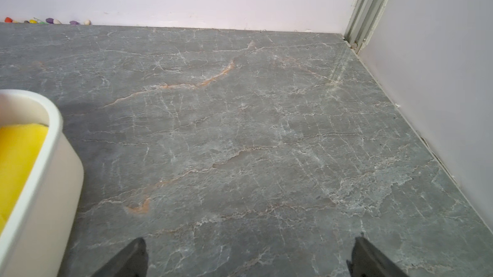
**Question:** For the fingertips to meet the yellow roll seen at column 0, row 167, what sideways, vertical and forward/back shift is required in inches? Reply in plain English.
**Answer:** Head 6.5 in to the left, 0.2 in up and 2.0 in forward.

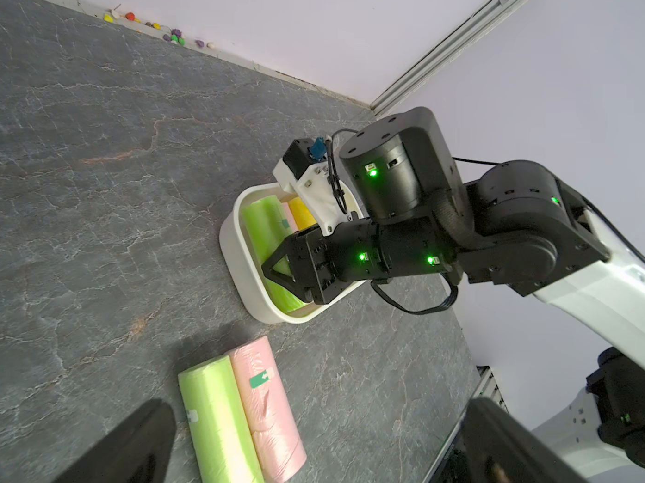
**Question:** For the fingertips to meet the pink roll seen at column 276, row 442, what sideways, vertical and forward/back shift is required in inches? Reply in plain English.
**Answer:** Head 1.4 in to the left, 8.8 in down and 5.2 in forward.

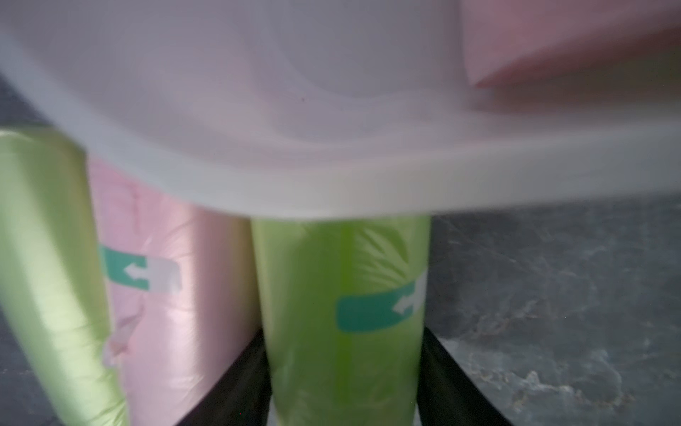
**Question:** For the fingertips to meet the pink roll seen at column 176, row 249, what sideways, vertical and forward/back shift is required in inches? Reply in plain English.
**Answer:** Head 1.9 in to the left, 1.9 in up and 0.3 in back.

